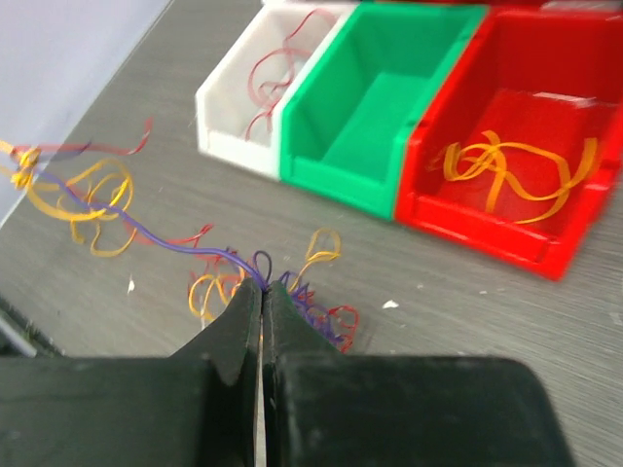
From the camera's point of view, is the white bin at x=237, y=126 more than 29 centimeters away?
yes
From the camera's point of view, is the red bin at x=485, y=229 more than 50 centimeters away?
no
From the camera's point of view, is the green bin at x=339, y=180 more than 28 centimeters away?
yes
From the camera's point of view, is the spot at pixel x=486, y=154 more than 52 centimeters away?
no
